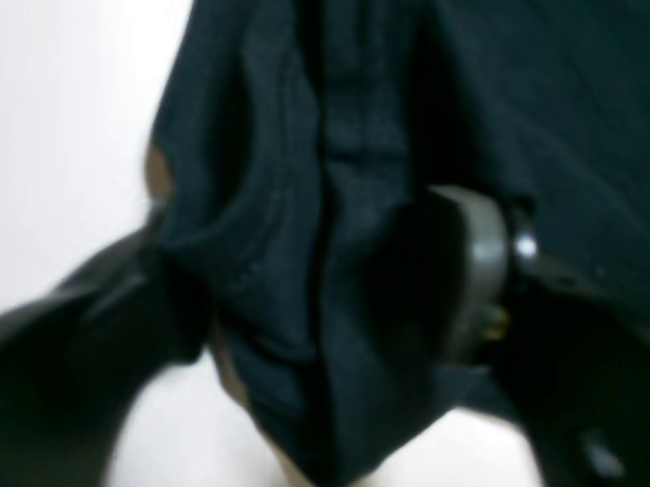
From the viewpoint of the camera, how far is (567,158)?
14.0 centimetres

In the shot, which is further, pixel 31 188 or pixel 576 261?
pixel 576 261

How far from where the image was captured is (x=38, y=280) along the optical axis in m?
0.11

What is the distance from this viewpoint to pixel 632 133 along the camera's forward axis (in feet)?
0.48

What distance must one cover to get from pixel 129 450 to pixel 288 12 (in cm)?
12.6

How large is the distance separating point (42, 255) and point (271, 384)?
0.07 m

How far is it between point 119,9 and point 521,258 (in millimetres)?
112

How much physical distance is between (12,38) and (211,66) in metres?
0.05

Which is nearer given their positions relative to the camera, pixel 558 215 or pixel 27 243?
pixel 27 243

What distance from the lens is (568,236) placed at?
0.14 m

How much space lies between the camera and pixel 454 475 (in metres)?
0.15

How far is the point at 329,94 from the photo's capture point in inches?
4.34

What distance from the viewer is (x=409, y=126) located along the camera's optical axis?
117 millimetres

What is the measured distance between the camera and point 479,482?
151mm

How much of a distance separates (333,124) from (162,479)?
0.11 metres

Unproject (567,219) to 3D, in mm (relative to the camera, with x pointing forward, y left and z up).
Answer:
(140, -80, 8)

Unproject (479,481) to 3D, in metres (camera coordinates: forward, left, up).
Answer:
(0.151, -0.055, -0.084)

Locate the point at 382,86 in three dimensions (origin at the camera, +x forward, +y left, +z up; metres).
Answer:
(0.114, -0.015, 0.042)

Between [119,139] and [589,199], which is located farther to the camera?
[589,199]

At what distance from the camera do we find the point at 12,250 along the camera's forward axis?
4.20 inches

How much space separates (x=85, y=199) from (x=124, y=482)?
80mm
